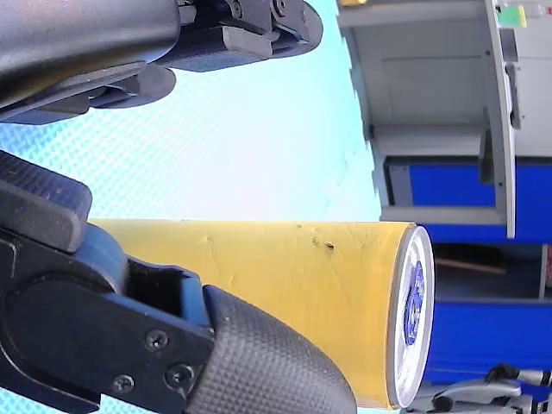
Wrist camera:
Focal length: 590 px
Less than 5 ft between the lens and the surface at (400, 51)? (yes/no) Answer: No.
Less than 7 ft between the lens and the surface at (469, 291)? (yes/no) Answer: No.
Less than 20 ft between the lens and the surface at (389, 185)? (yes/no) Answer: Yes.
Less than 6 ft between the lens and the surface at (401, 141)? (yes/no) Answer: No.
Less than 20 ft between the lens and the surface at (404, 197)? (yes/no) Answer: Yes.
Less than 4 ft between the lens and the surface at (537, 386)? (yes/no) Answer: No.
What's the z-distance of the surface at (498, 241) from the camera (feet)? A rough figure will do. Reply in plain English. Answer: The camera is separated from the surface at (498, 241) by 8 ft.
